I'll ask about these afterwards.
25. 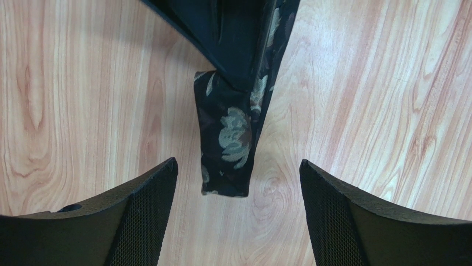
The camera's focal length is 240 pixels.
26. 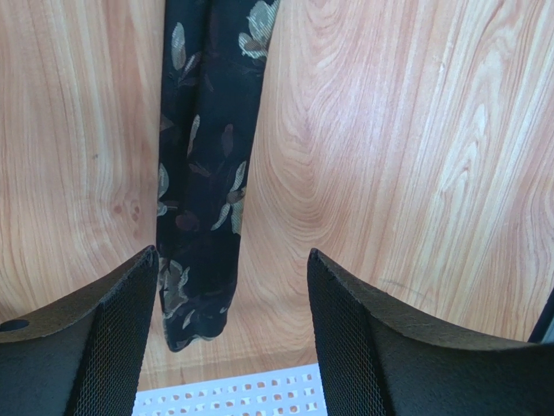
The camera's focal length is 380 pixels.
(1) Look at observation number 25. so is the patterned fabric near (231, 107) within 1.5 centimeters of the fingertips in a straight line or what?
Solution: No
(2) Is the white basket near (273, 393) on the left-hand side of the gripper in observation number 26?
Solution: No
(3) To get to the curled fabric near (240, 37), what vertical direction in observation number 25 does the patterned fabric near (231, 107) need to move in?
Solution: Up
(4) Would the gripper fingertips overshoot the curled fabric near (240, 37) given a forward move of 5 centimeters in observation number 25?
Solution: Yes
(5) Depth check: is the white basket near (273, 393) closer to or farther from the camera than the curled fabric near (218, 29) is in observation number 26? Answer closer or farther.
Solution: Farther
